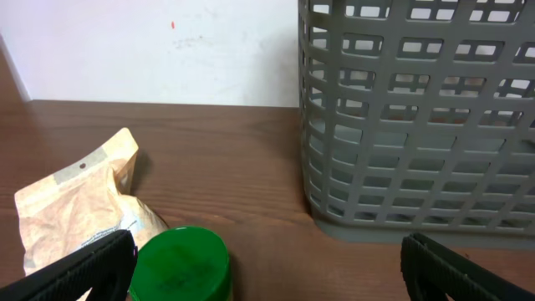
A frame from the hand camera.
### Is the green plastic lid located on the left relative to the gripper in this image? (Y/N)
Y.

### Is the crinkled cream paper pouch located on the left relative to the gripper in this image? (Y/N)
Y.

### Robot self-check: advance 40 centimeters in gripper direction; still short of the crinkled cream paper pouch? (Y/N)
N.

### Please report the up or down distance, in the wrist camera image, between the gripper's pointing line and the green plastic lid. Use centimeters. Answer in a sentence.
In gripper coordinates, the vertical delta from the gripper's pointing axis to the green plastic lid is 7.6 centimeters down.

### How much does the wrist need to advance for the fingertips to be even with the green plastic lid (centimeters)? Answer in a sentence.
The approach-axis offset between the TCP and the green plastic lid is 5.5 centimeters.

